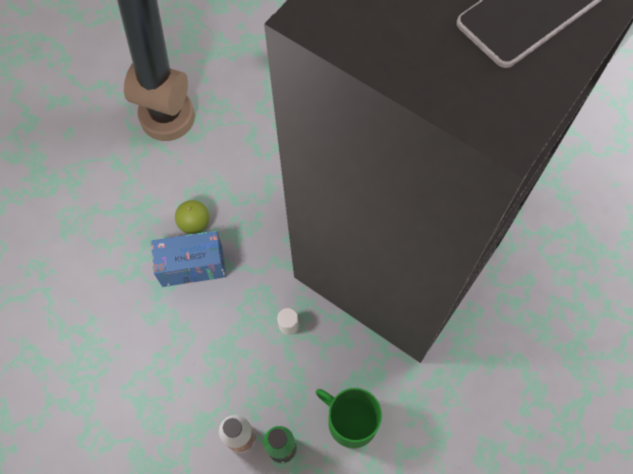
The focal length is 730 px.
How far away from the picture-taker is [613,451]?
4.174ft

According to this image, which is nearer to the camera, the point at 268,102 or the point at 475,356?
the point at 475,356

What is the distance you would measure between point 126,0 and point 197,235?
423 millimetres

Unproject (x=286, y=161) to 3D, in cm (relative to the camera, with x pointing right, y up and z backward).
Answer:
(-3.9, 9.9, -95.3)

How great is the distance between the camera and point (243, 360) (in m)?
1.342

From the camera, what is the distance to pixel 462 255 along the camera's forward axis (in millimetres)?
849

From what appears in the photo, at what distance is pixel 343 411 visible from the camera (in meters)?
1.301

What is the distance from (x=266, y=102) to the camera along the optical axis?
1552 mm

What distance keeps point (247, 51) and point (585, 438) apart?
1040 mm

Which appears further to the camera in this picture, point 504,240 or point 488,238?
point 504,240

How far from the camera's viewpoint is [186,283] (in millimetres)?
1398

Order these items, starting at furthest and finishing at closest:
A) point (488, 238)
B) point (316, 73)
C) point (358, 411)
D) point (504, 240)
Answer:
point (504, 240), point (358, 411), point (488, 238), point (316, 73)

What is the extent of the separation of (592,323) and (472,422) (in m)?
0.303

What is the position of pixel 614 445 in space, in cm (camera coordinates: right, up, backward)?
(52.6, -36.9, -127.6)

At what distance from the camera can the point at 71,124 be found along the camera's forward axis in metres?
1.535

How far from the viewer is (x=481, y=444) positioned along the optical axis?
1.280 metres

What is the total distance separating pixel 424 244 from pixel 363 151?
0.162 meters
